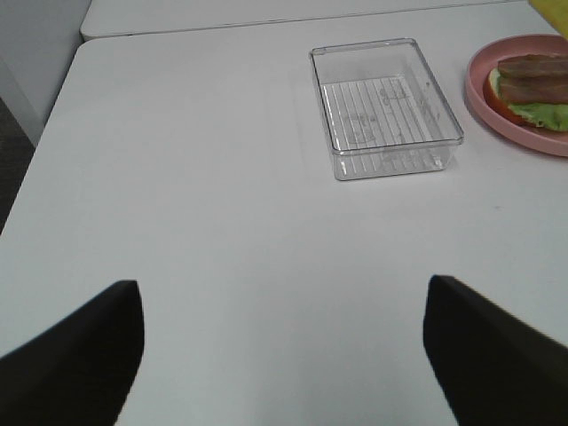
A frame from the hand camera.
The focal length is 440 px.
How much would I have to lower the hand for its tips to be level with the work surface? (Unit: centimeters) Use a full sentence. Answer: The tool tip's height over the work surface is 24.2cm.
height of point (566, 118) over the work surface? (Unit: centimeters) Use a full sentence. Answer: Measured up from the work surface, point (566, 118) is at 2.0cm.
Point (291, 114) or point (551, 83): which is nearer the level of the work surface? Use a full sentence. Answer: The one that's lower is point (291, 114).
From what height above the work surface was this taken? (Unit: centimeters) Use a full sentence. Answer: The lens's height over the work surface is 35.5cm.
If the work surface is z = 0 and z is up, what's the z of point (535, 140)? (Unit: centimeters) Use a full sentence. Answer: Point (535, 140) is 1.6cm above the work surface.
